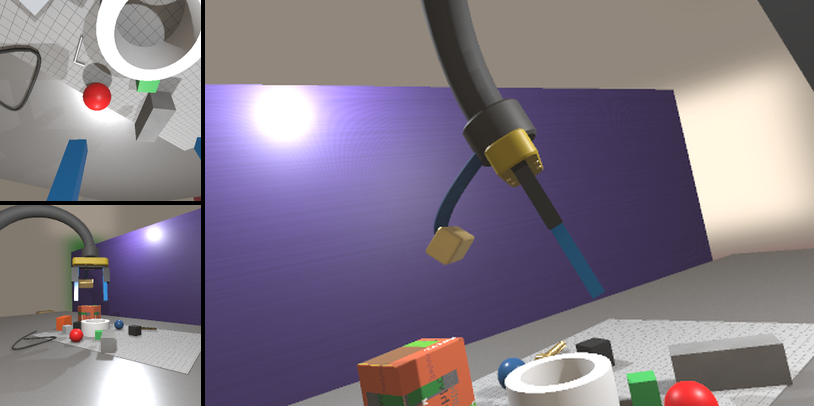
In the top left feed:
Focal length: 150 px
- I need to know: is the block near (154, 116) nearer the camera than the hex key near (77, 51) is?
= No
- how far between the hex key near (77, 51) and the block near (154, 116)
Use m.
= 0.147
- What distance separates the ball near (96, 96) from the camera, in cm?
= 21.4
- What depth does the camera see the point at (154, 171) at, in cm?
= 54.2
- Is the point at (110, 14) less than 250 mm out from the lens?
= Yes
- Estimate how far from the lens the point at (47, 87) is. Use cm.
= 26.1
